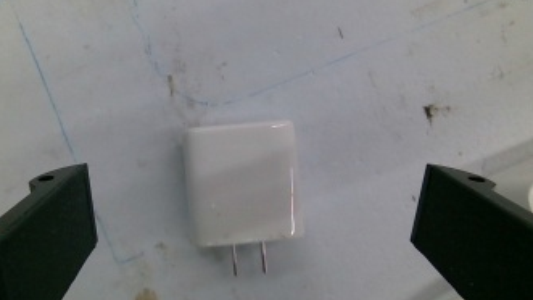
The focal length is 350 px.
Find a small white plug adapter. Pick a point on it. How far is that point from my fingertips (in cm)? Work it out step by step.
Where the fingertips would meet: pixel (252, 197), depth ≈ 11.4 cm
Small white plug adapter: pixel (240, 181), depth ≈ 14.2 cm
Ahead = object depth − fingertip depth = 14.2 − 11.4 = 2.8 cm
Right of the fingertips ≈ -0.2 cm
Down from the fingertips ≈ -0.5 cm
Distance = √(ahead² + right² + down²) = √(2.8² + (-0.2)² + (-0.5)²) = 2.9 cm
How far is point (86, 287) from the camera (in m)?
0.166
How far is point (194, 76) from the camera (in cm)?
16.9
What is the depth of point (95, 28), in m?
0.168
